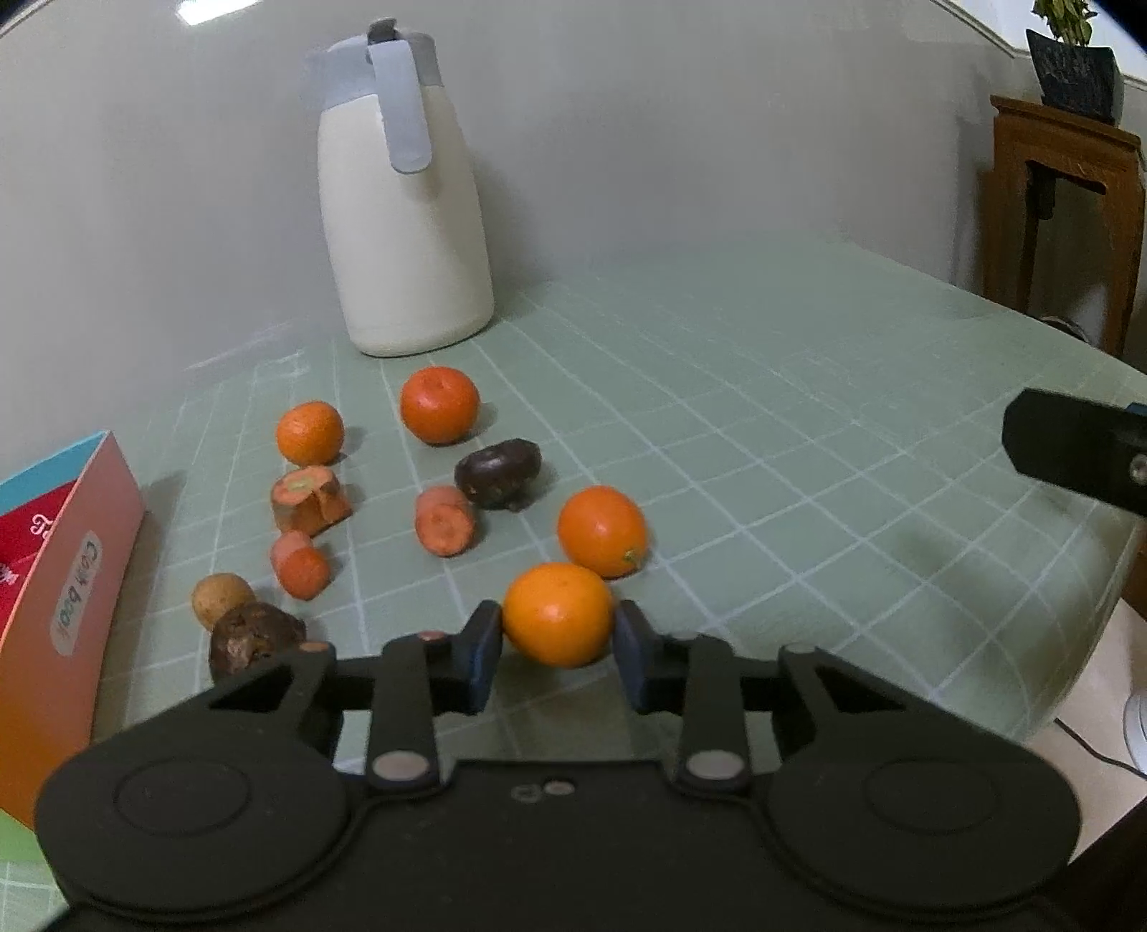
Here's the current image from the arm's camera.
Which object, the small tan fruit seen at (220, 598) or the dark mangosteen, has more distance to the camera? Reply in plain English.
The farther one is the dark mangosteen.
Range to the brown fruit seen at (247, 637)? Reply in plain English.
That's 142 millimetres.
If you measured straight from the cream thermos jug seen at (404, 208) to the brown fruit seen at (247, 637) with a ruler, what would you get? Reply in plain English.
298 millimetres or so.
When you look at this picture and think about how far things are from the camera, which would you say is nearer, the orange or the cream thermos jug? Reply in plain English.
The orange.
